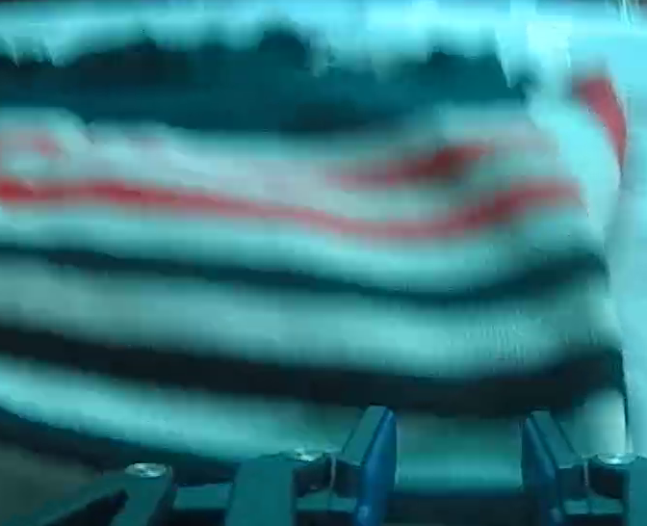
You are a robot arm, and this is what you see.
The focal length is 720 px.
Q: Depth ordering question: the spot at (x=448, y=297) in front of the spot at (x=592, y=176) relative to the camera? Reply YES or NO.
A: YES
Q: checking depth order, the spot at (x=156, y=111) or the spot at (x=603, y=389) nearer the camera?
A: Should be the spot at (x=603, y=389).
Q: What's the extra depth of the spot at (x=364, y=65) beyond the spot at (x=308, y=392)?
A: Just about 18.2 centimeters.
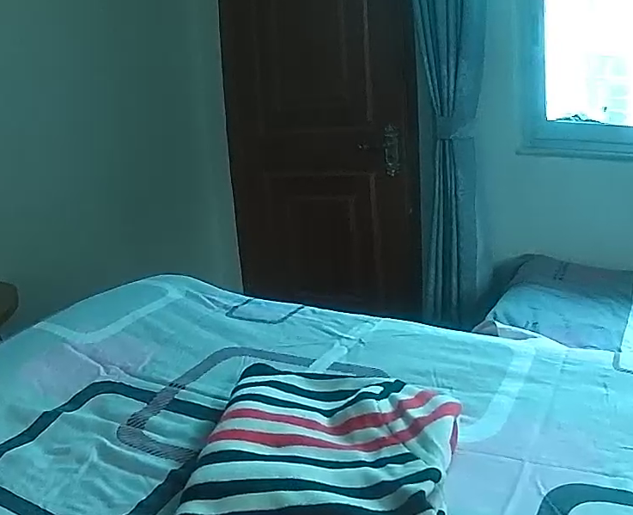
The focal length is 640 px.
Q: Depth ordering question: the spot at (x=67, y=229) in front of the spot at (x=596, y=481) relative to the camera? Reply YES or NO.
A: NO
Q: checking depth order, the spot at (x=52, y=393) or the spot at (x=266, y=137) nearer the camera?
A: Should be the spot at (x=52, y=393).
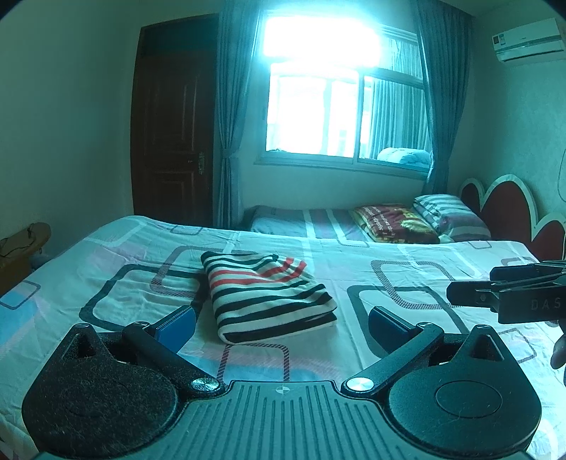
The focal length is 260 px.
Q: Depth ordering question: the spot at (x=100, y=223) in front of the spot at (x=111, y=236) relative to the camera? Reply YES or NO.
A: NO
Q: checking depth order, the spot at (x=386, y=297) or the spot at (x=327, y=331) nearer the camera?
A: Should be the spot at (x=327, y=331).
